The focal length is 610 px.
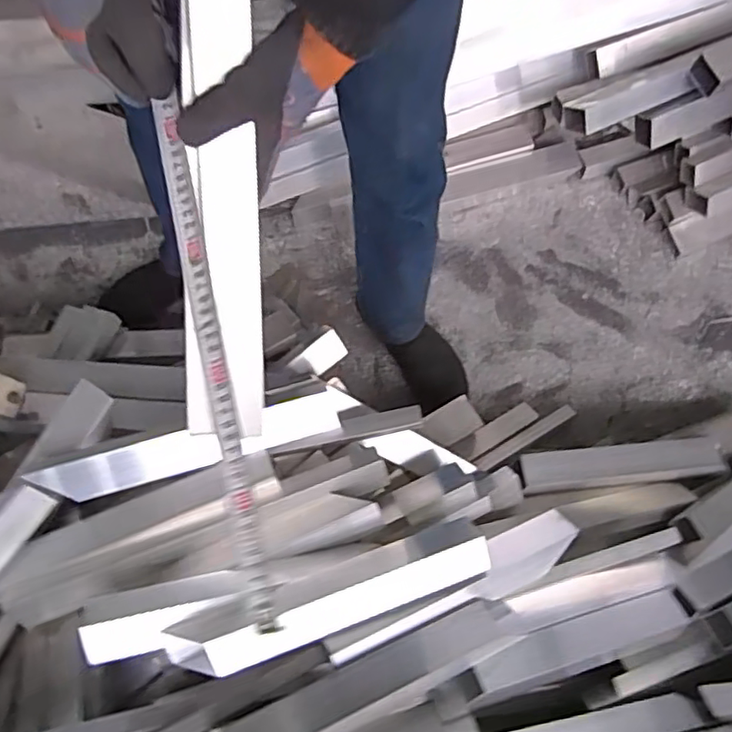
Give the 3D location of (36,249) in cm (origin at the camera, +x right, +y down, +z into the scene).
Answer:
(-58.7, -20.2, 116.2)

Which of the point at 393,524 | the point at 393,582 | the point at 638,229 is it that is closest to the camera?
the point at 393,582

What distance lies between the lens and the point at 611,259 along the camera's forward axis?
3.828 ft

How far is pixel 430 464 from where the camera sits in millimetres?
878

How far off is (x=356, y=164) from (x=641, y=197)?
0.67 meters

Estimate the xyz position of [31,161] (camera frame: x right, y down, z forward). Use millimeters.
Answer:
(-598, -361, 1183)

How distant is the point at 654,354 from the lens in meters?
1.09

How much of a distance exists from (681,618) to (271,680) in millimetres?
528

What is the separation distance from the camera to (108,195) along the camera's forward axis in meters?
1.20

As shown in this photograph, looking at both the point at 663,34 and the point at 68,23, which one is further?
the point at 663,34

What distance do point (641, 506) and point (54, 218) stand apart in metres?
1.14

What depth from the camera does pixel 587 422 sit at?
1036 millimetres

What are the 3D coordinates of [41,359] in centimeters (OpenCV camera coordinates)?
(-46.0, -0.5, 90.8)

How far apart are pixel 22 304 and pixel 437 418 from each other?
0.74m

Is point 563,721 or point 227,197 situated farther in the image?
point 563,721

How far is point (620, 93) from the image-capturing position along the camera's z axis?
99.8 cm

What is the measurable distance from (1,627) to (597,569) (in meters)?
0.74

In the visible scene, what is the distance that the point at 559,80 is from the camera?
1.17 meters

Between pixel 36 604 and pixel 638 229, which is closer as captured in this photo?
pixel 36 604

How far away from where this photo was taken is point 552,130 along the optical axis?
4.031ft

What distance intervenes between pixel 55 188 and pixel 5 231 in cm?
11.7

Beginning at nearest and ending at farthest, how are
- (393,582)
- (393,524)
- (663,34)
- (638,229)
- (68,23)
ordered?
(68,23) → (393,582) → (393,524) → (663,34) → (638,229)

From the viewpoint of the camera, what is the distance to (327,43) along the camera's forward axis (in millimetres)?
451
